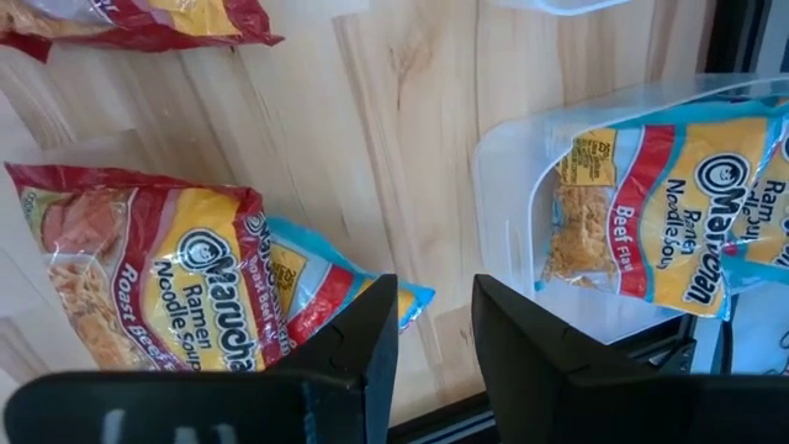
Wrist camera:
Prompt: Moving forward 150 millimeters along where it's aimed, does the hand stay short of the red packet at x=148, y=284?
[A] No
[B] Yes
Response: [A] No

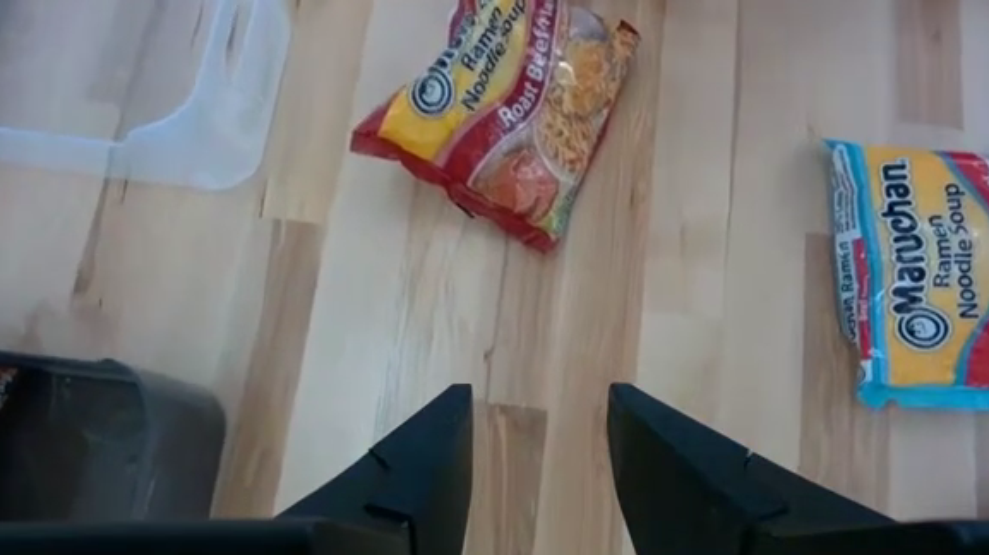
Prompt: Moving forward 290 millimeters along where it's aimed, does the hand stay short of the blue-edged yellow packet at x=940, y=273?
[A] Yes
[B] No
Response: [B] No

